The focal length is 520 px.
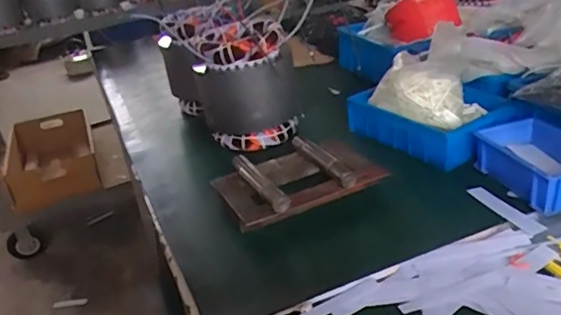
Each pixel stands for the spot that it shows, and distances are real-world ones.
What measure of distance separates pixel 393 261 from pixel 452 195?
0.151m

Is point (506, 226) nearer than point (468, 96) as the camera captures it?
Yes

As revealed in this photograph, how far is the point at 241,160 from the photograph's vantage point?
2.343ft

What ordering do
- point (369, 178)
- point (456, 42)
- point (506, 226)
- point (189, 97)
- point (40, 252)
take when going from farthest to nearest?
point (40, 252), point (189, 97), point (456, 42), point (369, 178), point (506, 226)

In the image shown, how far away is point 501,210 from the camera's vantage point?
0.620 m

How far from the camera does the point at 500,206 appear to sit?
623 mm

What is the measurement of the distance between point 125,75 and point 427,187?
95.5 centimetres

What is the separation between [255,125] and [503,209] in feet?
1.356

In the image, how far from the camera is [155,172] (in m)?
0.805

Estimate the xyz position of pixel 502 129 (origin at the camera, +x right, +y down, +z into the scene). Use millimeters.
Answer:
(301, -38, 708)

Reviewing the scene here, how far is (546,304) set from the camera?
495 mm

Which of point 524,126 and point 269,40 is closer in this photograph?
point 524,126

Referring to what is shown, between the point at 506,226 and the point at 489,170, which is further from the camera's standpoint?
the point at 489,170

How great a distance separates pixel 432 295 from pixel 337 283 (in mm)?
95

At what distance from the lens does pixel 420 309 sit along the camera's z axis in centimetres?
50.6

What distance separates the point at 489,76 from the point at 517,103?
0.070 meters

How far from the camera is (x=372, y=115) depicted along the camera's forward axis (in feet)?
2.601

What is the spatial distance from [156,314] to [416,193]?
102.7cm

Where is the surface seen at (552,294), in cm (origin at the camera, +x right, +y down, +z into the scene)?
(26.3, 13.3, 50.4)

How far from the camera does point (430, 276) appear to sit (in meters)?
0.543

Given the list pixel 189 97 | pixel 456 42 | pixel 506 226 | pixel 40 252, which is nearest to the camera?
pixel 506 226

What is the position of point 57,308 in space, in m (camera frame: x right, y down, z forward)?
(-0.758, 0.515, 1.750)

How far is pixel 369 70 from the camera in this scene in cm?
104.3
